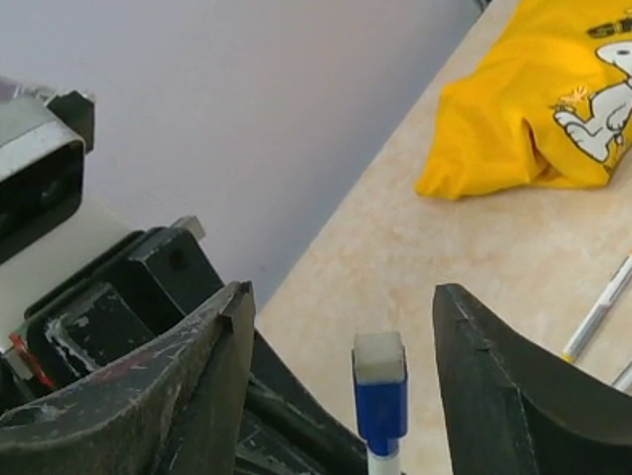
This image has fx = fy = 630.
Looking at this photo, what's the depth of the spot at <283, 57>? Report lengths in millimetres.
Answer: approx. 799 millimeters
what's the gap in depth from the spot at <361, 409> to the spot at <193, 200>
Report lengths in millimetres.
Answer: approx. 646 millimeters
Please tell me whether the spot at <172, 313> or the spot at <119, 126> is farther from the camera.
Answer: the spot at <119, 126>
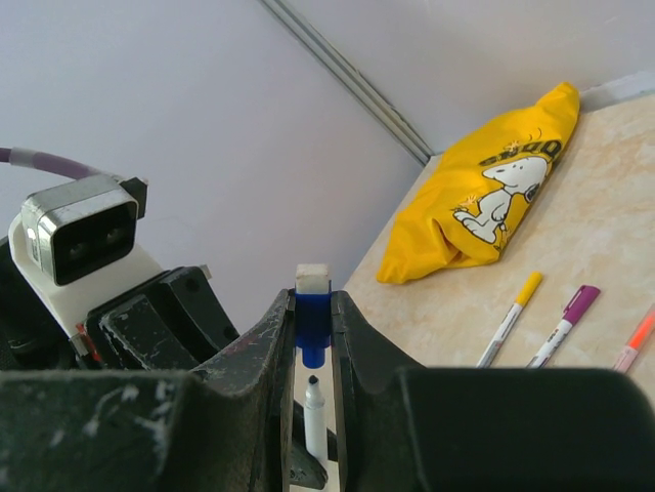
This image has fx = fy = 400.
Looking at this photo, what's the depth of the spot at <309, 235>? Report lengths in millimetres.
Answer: approx. 832 millimeters
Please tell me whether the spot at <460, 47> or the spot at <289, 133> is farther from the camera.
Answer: the spot at <289, 133>
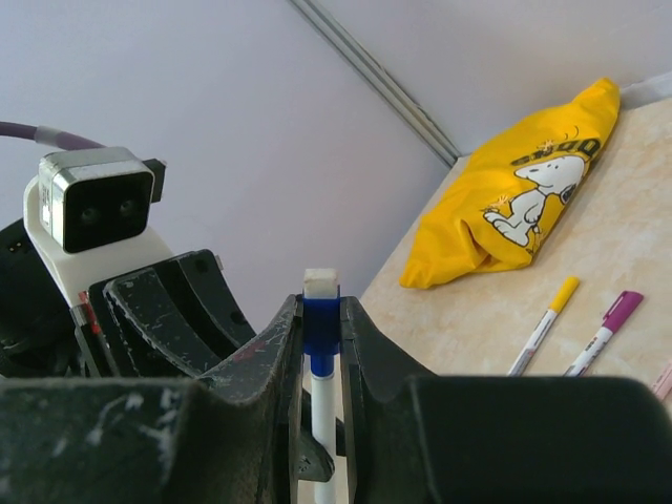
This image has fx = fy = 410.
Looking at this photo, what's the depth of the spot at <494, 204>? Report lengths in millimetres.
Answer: approx. 491 millimeters
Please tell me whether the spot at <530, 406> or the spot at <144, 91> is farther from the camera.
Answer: the spot at <144, 91>
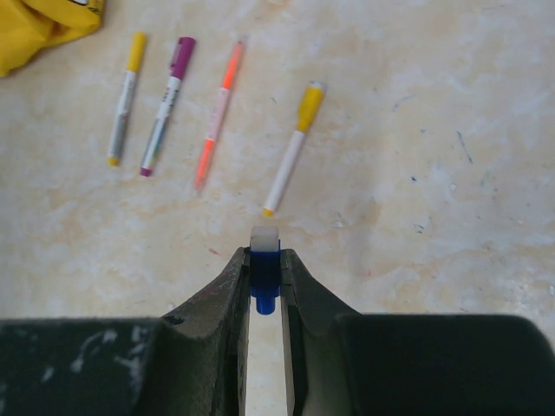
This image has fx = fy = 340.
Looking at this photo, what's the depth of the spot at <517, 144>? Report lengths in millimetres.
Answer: approx. 220 millimeters
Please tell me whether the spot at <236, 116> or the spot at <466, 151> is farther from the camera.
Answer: the spot at <236, 116>
